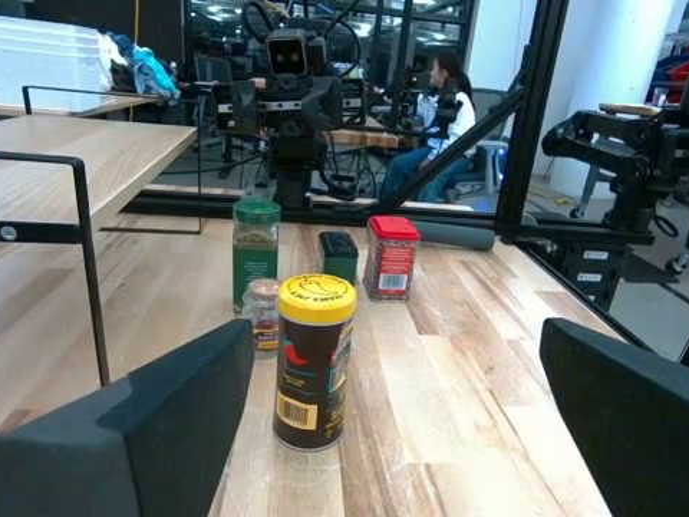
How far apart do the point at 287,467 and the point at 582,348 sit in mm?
253

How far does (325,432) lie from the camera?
30.8 centimetres

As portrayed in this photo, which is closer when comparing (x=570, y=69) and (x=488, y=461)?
(x=488, y=461)

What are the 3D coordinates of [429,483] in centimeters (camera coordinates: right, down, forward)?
(5.5, 14.4, 29.4)

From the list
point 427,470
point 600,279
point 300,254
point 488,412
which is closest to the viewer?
point 427,470

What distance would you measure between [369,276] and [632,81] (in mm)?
3802

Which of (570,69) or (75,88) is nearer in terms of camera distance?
(75,88)

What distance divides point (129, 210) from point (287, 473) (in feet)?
1.914

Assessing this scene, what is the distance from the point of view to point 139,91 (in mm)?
3569

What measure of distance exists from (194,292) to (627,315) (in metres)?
2.506

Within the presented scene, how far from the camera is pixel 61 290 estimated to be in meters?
0.492

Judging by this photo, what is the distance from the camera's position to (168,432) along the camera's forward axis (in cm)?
6.9

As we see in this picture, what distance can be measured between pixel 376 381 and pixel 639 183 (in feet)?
2.160

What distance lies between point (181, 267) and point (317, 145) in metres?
0.278

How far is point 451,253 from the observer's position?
690 millimetres

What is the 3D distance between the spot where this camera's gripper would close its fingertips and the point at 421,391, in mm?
290

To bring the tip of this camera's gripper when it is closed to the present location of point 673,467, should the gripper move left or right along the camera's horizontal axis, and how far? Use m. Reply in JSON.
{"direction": "right", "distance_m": 0.035}

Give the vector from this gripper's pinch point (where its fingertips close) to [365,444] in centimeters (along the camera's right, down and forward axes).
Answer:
(0.0, 10.9, 21.2)

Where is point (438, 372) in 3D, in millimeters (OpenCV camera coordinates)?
(83, 101, 408)

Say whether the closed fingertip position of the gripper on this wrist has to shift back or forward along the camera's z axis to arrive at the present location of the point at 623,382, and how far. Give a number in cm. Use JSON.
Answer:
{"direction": "back", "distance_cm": 3.1}

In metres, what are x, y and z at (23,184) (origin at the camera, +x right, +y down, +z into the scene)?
(-0.210, -0.048, 0.311)

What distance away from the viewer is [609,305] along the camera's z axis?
845mm

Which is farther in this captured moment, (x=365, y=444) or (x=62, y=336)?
(x=62, y=336)

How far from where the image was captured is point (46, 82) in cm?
213.9

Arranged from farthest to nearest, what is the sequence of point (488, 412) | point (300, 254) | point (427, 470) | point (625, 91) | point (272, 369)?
1. point (625, 91)
2. point (300, 254)
3. point (272, 369)
4. point (488, 412)
5. point (427, 470)

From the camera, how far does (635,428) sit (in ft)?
0.246

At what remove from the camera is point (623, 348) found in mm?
85
